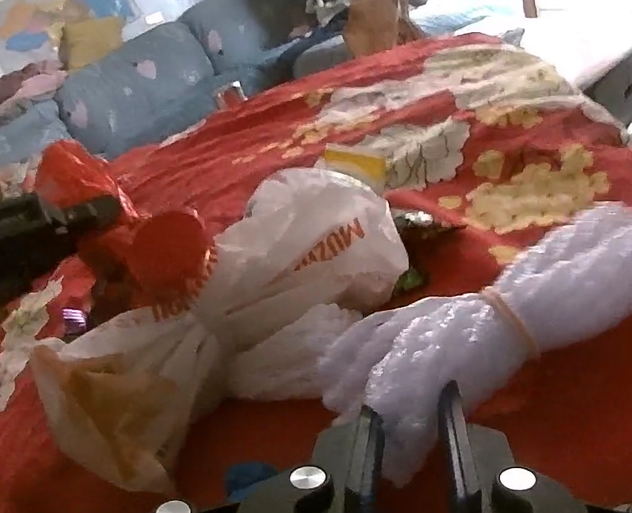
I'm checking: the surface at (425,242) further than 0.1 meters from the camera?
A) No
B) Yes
B
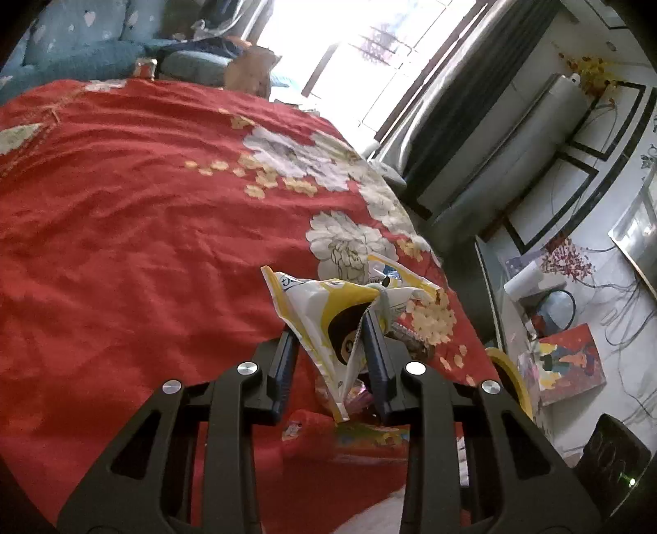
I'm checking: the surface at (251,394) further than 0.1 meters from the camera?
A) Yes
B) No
B
